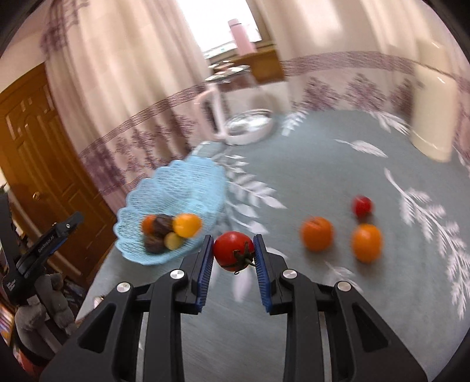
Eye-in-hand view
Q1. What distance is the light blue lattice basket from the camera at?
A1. About 349 mm.

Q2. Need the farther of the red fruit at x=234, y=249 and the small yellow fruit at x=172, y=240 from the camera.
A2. The small yellow fruit.

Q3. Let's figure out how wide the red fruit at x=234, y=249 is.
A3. About 27 mm.

